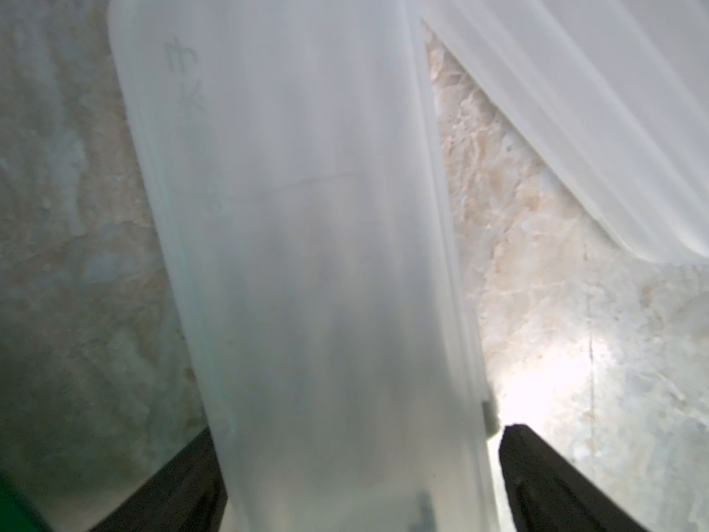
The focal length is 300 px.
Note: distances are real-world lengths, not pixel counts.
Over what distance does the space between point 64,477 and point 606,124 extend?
19.9cm

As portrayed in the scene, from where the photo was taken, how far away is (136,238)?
92 millimetres

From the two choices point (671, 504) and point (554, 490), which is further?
point (671, 504)

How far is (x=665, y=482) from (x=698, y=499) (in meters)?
0.015

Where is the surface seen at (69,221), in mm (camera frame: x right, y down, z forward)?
(-84, -12, 92)

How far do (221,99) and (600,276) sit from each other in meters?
0.131

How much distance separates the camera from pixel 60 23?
87 millimetres

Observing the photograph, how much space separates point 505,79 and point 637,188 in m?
0.055

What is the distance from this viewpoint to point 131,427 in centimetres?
9.7

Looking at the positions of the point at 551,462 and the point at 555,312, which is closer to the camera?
the point at 551,462

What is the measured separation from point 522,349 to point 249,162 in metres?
0.104

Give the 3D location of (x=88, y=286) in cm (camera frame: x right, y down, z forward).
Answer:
(-7.9, 0.6, 9.3)

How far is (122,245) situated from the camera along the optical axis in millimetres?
92

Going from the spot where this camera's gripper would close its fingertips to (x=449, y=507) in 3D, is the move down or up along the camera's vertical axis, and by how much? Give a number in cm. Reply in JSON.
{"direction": "down", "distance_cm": 2.5}

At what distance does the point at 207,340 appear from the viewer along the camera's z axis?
92mm

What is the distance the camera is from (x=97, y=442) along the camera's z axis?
0.097m

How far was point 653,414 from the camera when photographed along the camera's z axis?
10.2 centimetres

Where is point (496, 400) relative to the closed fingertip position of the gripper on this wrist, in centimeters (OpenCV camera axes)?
(4.4, -0.7, 0.6)

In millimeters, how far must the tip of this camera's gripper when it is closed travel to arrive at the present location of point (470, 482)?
39

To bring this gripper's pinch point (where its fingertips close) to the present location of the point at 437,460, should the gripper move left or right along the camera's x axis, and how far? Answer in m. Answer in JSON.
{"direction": "right", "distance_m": 0.022}

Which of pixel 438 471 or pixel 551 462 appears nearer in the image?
pixel 551 462

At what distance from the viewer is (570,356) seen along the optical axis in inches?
3.92

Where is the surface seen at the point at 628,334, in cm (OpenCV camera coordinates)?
(9.6, 2.3, 9.9)

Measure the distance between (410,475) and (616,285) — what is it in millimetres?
92

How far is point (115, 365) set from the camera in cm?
9.5
